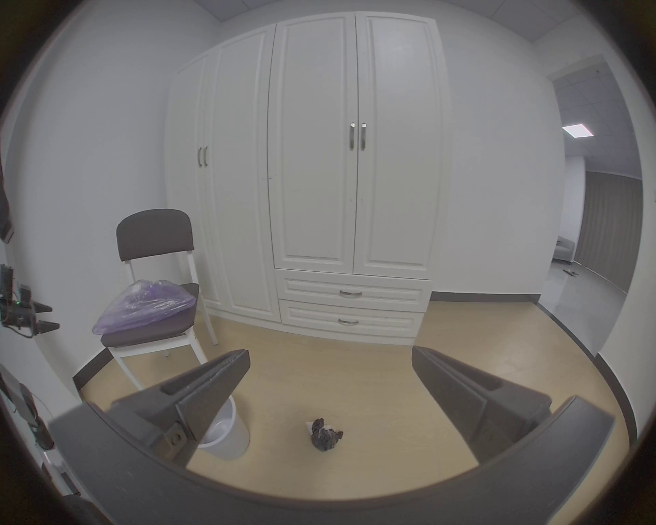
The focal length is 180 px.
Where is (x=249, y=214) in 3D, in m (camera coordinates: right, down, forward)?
(-0.390, -0.238, 0.816)

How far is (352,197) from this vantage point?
71.5cm

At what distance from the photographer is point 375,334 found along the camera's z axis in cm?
94.1

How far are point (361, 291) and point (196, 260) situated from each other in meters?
1.031

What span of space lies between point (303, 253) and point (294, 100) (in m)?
0.704

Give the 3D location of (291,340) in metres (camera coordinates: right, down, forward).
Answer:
(-0.222, 0.465, 1.001)

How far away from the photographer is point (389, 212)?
0.710 m

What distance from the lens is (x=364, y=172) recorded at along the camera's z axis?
2.193ft

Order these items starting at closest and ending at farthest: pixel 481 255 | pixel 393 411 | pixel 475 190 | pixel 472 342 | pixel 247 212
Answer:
pixel 393 411, pixel 247 212, pixel 472 342, pixel 475 190, pixel 481 255

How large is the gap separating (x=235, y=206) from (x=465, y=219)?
154.0 cm

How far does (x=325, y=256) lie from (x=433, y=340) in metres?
0.861

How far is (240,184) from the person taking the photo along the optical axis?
30.15 inches

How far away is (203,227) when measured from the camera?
0.890 meters

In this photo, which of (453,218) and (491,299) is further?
(491,299)

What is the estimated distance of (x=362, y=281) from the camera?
834 millimetres

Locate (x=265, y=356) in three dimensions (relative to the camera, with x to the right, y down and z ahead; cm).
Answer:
(-34.8, 51.3, 87.5)

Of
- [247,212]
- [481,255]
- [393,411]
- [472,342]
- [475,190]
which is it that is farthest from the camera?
[481,255]

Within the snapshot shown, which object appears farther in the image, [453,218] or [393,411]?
[453,218]

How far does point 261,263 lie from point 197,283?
34.3cm

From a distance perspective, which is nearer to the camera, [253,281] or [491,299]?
[253,281]

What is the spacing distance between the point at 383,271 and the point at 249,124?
939 millimetres

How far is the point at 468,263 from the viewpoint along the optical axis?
1229 mm

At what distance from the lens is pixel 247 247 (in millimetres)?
882
